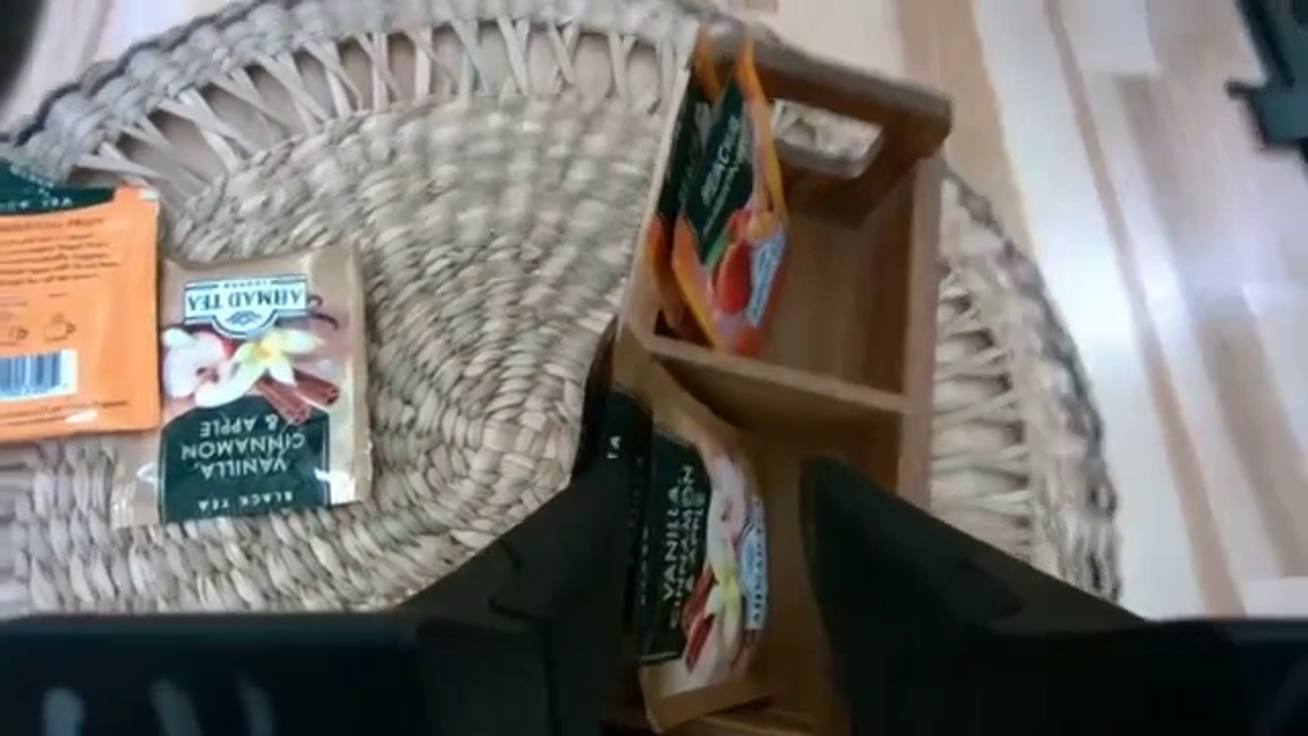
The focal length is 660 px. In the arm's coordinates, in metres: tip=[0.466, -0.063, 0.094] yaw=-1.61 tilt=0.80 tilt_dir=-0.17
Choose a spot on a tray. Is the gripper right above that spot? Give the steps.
Tray: at (879, 358)
Spot straight below the gripper: (689, 527)
Error right in the picture ≈ 0.056 m
Error up in the picture ≈ 0.050 m
Picture right, in the arm's axes = (cos(yaw), sin(yaw)) = (cos(-1.61), sin(-1.61)) = (-0.039, -0.999)
Picture up, in the arm's axes = (-sin(yaw), cos(yaw)) = (0.999, -0.039)
Move = error right × picture right + error up × picture up = 0.056 × (-0.039, -0.999) + 0.050 × (0.999, -0.039) = (0.048, -0.058) m
New position = tip + move = (0.466, -0.063) + (0.048, -0.058) = (0.514, -0.121) m
Length of the move = √(0.048² + (-0.058)²) = 0.075 m
Lined up (within 0.02 m)? 0.075 ≥ 0.02, so no
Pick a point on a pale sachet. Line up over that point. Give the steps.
Pale sachet: at (704, 563)
Spot straight below the gripper: (689, 527)
Error right in the picture ≈ 0.004 m
Error up in the picture ≈ -0.006 m
Picture right, in the arm's axes = (cos(yaw), sin(yaw)) = (cos(-1.61), sin(-1.61)) = (-0.039, -0.999)
Picture up, in the arm's axes = (-sin(yaw), cos(yaw)) = (0.999, -0.039)
Move = error right × picture right + error up × picture up = 0.004 × (-0.039, -0.999) + (-0.006) × (0.999, -0.039) = (-0.006, -0.004) m
New position = tip + move = (0.466, -0.063) + (-0.006, -0.004) = (0.460, -0.067) m
Length of the move = √((-0.006)² + (-0.004)²) = 0.007 m
Already lined up (within 0.02 m)? 0.007 < 0.02, so yes
